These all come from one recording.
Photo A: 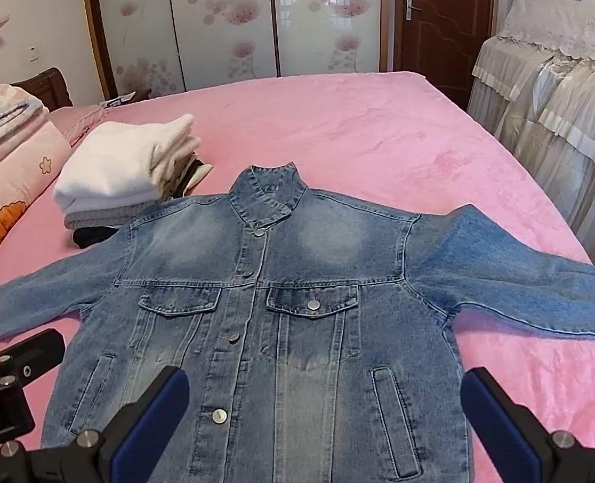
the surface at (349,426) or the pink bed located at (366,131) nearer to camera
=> The surface at (349,426).
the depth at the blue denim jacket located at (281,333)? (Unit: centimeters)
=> About 39.0 cm.
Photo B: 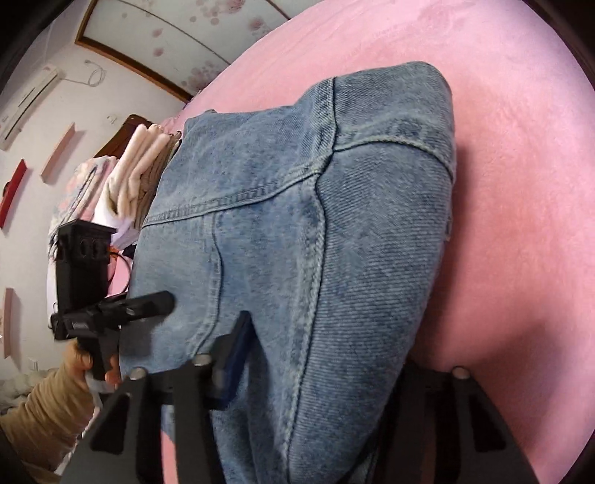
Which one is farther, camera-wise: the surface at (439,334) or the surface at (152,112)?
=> The surface at (152,112).
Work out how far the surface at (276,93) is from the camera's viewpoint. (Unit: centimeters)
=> About 23.4 cm.
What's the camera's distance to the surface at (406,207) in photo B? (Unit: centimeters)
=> About 5.8 cm.
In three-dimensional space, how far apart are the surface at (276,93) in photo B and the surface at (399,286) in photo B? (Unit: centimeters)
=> About 28.1 cm.
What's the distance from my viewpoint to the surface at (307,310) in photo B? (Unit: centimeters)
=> About 7.2 cm.
